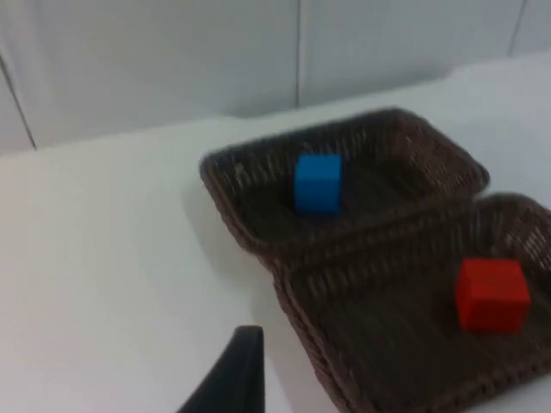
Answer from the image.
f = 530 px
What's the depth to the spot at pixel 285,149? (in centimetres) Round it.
Around 65 centimetres.
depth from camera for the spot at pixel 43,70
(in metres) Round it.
Its depth is about 0.69 metres.
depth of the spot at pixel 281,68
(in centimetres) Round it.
Roughly 81 centimetres.
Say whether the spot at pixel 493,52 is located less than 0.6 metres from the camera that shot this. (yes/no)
No.
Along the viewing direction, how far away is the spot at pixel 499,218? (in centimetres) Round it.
That's 56 centimetres.
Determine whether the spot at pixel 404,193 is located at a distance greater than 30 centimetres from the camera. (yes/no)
Yes.
